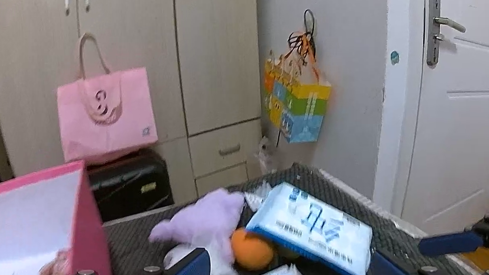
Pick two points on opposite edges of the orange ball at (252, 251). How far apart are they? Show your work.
Real size ≈ 4.4 cm
Opposite edges: (231, 241), (270, 261)
Size in pixels = √((270 − 231)² + (261 − 241)²) = 44 px
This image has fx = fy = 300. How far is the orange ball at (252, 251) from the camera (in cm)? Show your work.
Distance = focal length × real size ÷ size in pixels = 300 × 4.4 ÷ 44 = 30.0 cm
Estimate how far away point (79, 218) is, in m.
0.20
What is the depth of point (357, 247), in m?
0.30
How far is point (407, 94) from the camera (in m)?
0.77
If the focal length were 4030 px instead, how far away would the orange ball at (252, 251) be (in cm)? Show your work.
Distance = focal length × real size ÷ size in pixels = 4030 × 4.4 ÷ 44 = 403.0 cm
